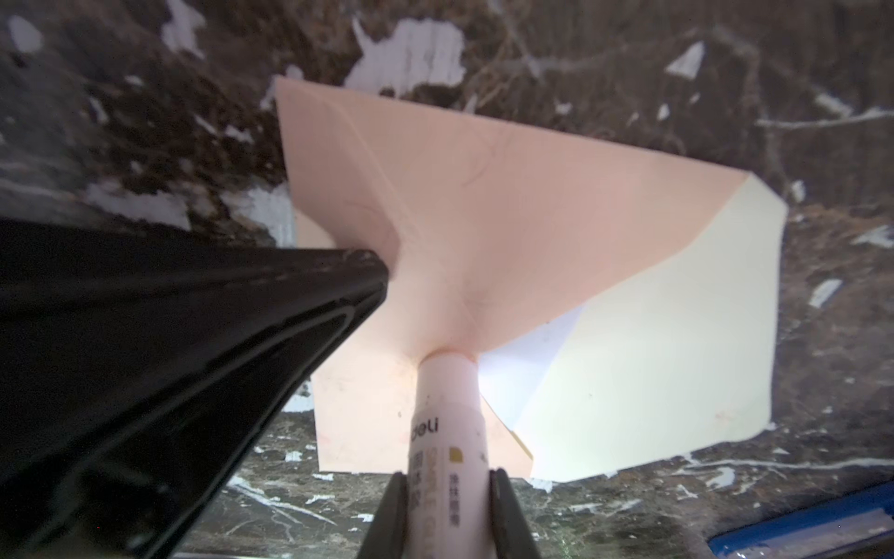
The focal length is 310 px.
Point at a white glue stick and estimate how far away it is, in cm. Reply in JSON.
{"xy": [448, 472], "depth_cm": 8.2}
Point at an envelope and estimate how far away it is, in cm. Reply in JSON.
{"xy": [529, 229], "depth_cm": 8.8}
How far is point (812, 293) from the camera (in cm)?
10.4
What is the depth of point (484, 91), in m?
0.070
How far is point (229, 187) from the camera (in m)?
0.081
